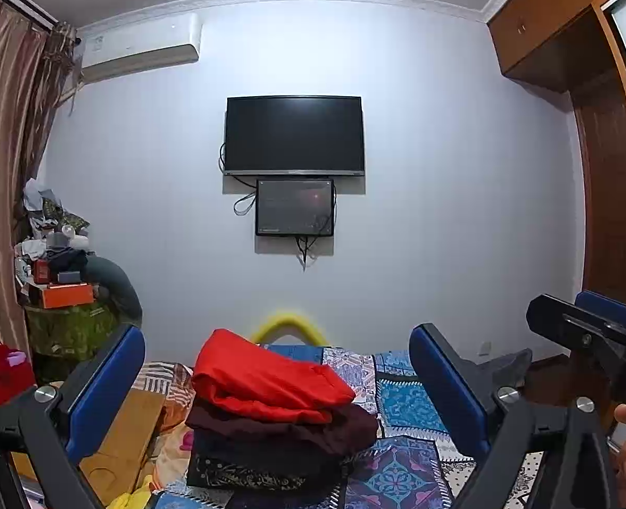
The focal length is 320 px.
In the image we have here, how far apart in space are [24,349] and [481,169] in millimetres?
2761

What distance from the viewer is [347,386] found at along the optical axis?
50.1 cm

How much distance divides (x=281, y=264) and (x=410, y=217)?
2.401 ft

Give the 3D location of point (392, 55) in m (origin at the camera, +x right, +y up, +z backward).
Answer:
(0.509, 1.167, -1.594)

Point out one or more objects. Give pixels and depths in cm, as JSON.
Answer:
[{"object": "bed", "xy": [406, 400], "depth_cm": 79.6}]

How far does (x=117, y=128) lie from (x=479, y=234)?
223.7cm

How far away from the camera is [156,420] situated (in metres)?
0.72

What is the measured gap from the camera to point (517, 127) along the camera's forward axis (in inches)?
65.14

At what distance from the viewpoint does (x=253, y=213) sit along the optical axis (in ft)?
5.32

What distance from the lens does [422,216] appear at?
5.452 feet

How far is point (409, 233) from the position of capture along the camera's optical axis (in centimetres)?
166.5

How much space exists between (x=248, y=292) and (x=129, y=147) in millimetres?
1097

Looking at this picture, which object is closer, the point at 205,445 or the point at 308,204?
the point at 205,445

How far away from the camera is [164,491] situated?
389 mm

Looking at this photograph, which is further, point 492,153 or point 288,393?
point 492,153

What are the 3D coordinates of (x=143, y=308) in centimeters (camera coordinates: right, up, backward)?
(-96.0, -32.0, -162.3)

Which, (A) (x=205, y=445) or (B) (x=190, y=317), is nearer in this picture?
(A) (x=205, y=445)

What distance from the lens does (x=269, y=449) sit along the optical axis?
16.45 inches
